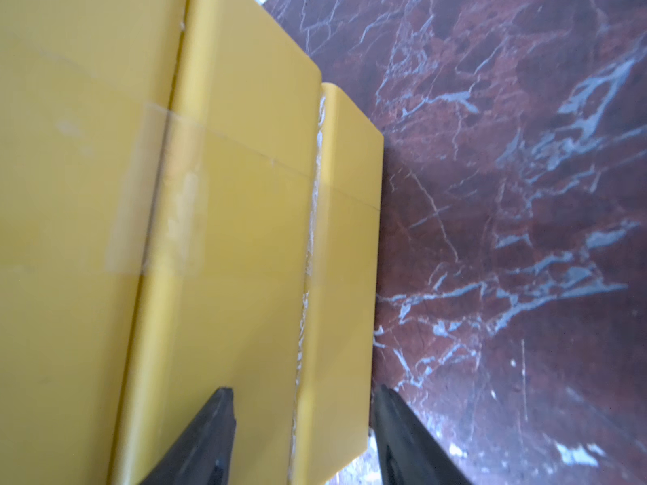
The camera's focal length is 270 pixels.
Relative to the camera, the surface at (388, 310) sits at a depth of 191 millimetres.
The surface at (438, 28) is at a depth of 204 millimetres.
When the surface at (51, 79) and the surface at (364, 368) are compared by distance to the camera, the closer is the surface at (51, 79).
